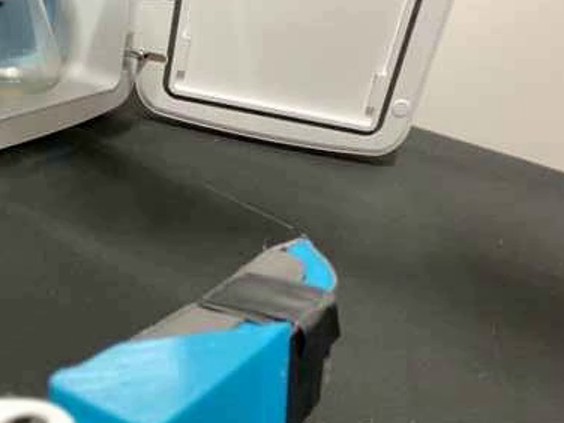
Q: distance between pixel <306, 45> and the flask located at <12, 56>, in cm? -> 27.7 cm.
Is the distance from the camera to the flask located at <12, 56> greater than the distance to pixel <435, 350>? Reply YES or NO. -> YES.
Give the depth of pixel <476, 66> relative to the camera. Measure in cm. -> 75.0 cm.
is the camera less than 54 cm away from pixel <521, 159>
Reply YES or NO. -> NO.
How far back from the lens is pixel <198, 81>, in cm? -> 62.5 cm.
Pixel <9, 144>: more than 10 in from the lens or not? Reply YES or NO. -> YES.
